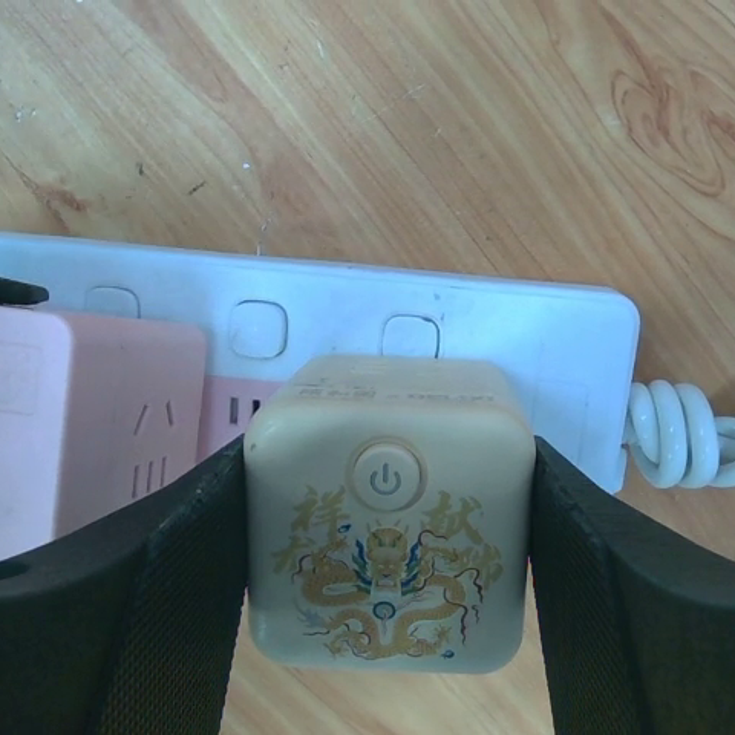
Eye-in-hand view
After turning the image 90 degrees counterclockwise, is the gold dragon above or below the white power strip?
Above
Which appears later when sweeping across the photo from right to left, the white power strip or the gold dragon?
The white power strip
